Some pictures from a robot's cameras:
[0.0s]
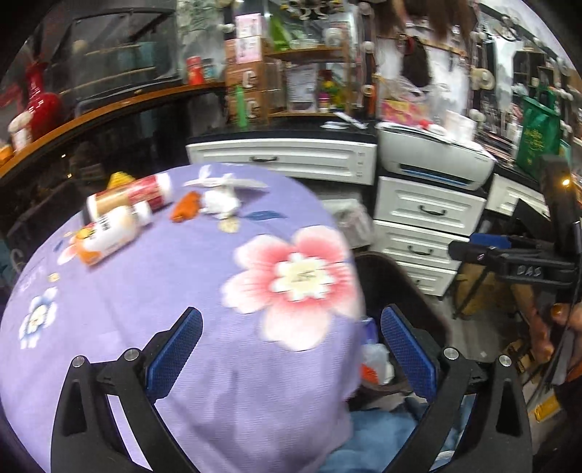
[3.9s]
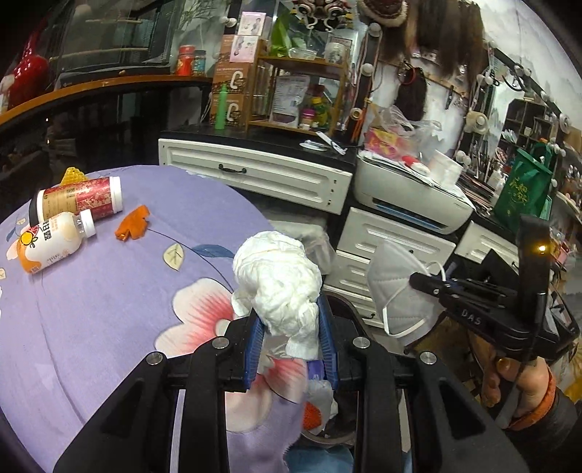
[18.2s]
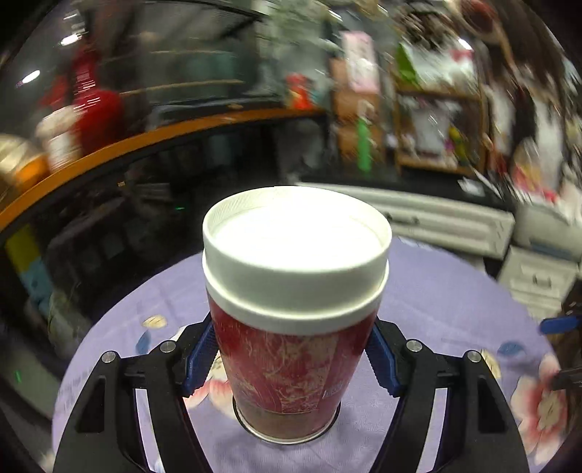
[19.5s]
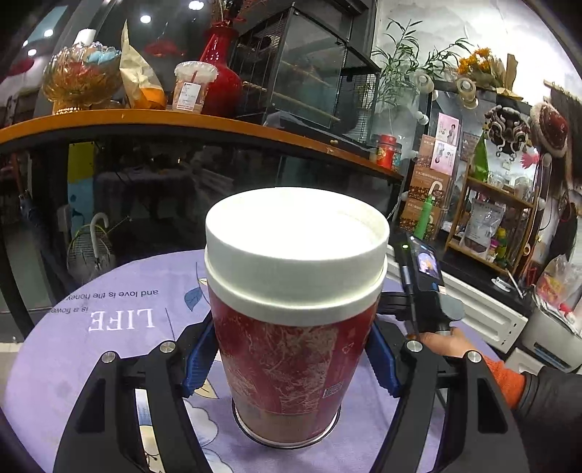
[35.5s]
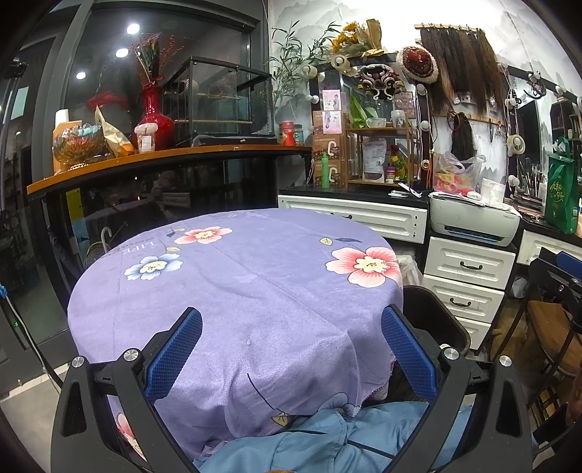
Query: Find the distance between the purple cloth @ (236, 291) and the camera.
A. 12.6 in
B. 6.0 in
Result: A
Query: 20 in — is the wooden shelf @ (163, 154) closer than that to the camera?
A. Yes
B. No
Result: B
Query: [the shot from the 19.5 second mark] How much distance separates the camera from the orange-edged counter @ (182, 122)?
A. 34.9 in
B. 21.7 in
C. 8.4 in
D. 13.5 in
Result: D
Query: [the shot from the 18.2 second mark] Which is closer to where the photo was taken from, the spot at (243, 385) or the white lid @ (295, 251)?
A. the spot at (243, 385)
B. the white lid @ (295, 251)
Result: B
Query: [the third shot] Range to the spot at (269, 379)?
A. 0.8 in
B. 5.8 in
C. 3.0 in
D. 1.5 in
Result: C
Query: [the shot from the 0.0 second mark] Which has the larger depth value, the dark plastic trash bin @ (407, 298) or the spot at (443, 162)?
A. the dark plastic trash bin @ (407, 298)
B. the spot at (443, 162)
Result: B
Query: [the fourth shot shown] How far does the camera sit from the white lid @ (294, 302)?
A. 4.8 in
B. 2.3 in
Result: B
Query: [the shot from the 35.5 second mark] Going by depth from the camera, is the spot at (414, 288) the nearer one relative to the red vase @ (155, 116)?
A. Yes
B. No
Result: A
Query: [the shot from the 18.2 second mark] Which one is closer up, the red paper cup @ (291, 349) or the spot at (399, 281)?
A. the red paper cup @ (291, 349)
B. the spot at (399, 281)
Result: A
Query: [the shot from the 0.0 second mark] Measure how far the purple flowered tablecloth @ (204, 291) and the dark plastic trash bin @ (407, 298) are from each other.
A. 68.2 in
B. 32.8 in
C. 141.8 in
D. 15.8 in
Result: D
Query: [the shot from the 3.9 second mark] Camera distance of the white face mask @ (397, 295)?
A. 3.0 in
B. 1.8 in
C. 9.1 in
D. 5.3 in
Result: C
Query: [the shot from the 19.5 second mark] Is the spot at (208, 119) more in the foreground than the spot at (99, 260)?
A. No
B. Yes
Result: B
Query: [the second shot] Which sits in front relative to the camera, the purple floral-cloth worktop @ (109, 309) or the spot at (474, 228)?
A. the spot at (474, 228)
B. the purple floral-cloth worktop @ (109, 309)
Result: B
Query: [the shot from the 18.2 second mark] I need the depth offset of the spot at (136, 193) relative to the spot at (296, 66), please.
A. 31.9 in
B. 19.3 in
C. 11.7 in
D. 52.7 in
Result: A
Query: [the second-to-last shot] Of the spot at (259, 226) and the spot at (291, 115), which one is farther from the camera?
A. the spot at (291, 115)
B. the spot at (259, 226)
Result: A
